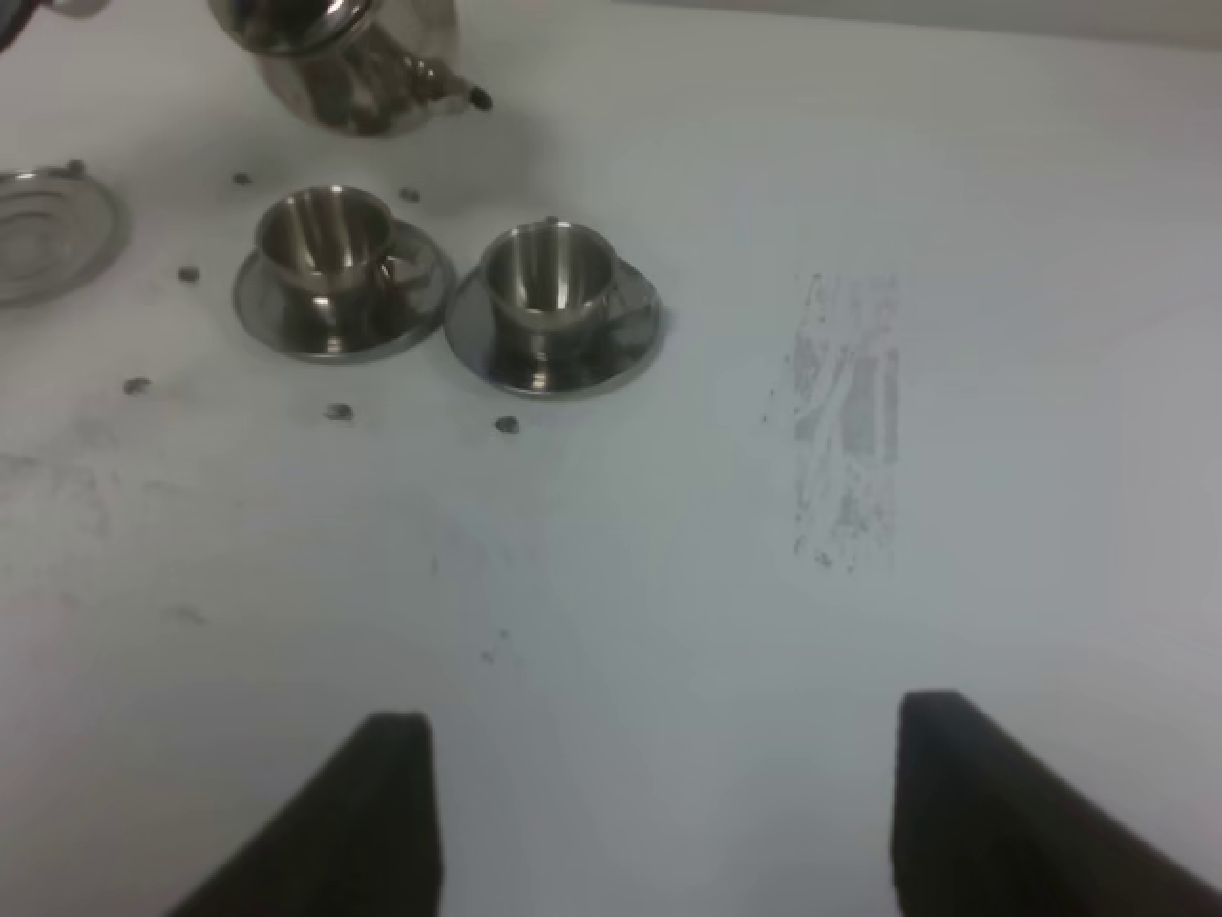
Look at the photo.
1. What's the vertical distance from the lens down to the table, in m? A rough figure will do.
approximately 0.35 meters
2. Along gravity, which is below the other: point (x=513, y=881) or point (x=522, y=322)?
point (x=513, y=881)
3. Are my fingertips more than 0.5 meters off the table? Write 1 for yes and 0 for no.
0
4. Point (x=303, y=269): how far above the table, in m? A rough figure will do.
approximately 0.02 meters
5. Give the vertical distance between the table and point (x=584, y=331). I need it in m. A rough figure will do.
approximately 0.02 meters
